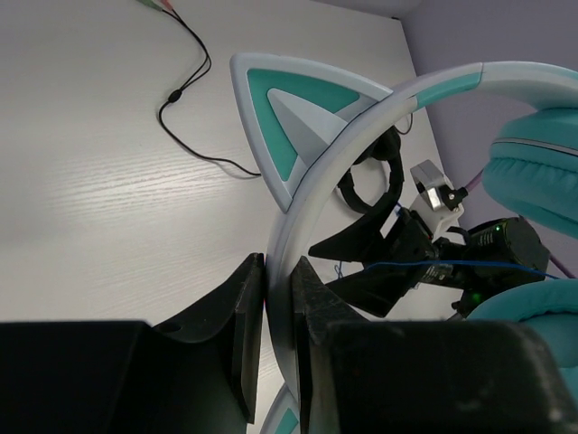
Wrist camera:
1. How far apart, point to point, are the pale headband seen at (361, 117) and point (29, 240), in inches? Round it.
15 inches
2. At what distance from the camera does the pale headband seen at (361, 117) appear, in inches? Round it.
4 inches
3. Point (66, 63) to point (552, 193), how far, in inches? Round it.
19 inches
4. point (377, 313) further from lens than point (552, 193)
(Y/N)
Y
5. What distance is there between point (159, 265) and point (106, 143), in inches? Round it.
6 inches
6. Find which of point (159, 265) and point (471, 340) lies farther from the camera.
Point (159, 265)
